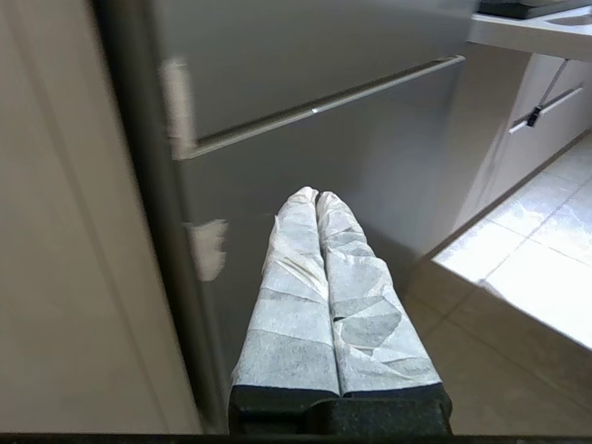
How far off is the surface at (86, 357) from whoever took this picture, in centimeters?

Looks like 58 centimeters.

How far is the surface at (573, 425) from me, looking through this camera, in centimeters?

Roughly 103 centimeters.

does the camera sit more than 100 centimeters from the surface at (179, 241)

no

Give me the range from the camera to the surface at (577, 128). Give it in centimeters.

Around 206 centimeters.

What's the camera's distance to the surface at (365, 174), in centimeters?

72 centimeters, roughly.

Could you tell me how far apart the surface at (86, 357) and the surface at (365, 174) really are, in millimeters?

Best guess: 530 millimeters.

